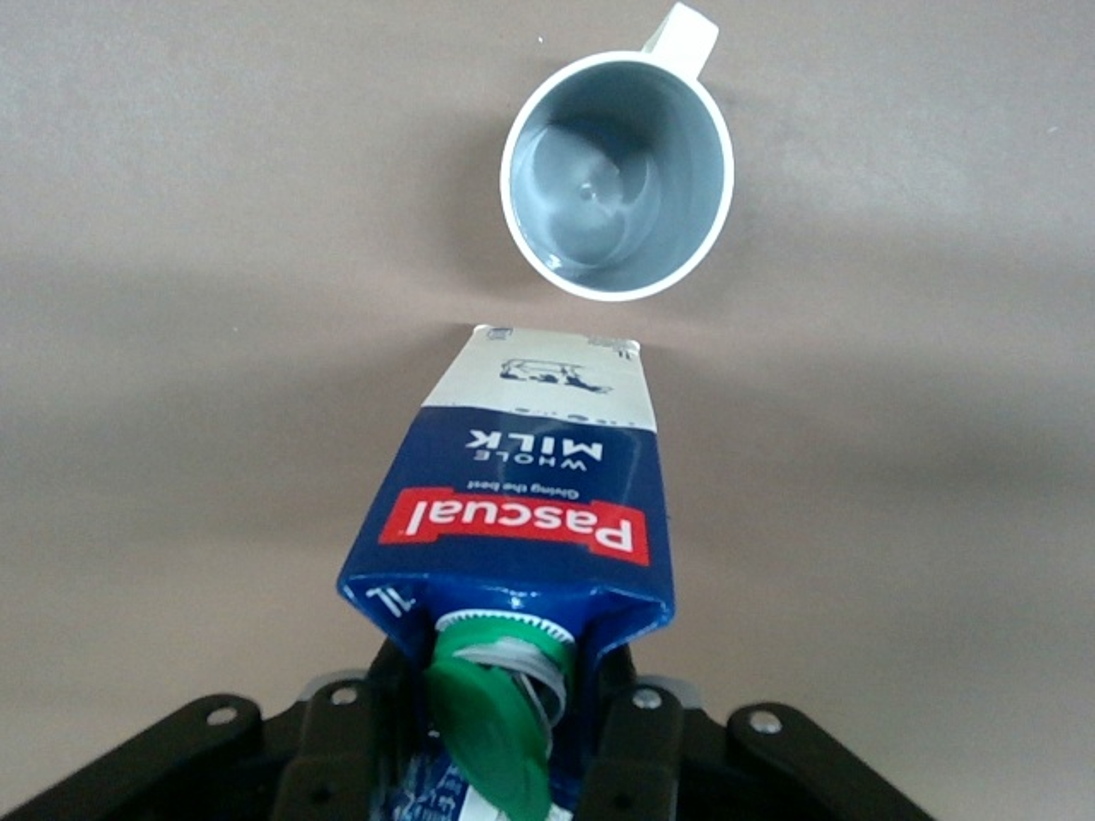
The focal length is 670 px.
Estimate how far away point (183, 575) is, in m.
0.36
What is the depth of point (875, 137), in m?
0.32
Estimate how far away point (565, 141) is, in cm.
31.1
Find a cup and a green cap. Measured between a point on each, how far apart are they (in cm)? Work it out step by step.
Cup: pixel (618, 154), depth ≈ 31.4 cm
Green cap: pixel (491, 731), depth ≈ 12.2 cm
Offset in the image plane ≈ 18.7 cm
Depth offset = 31.4 - 12.2 = 19.2 cm
Total distance = sqrt(offset in the image plane^2 + depth offset^2) = sqrt(18.7^2 + 19.2^2) = 26.8 cm
